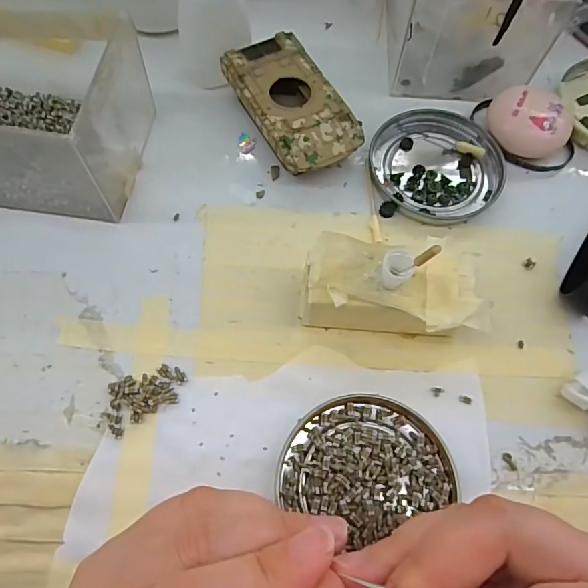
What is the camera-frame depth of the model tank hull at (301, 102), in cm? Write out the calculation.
Opposite edges: (255, 43), (335, 163)
Real size parallel to the image plane ≈ 8.8 cm
Size in the image = √((335 − 255)² + (163 − 43)²) = 144 px
Focal length ≈ 470 px
Distance = focal length × real size / size in the image = 470 × 8.8 / 144 = 28.7 cm
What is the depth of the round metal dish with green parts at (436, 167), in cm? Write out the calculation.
Opposite edges: (368, 166), (507, 167)
Real size parallel to the image plane ≈ 8.3 cm
Size in the image = √((507 − 368)² + (167 − 166)²) = 139 px
Distance = focal length × real size / size in the image = 470 × 8.3 / 139 = 28.1 cm
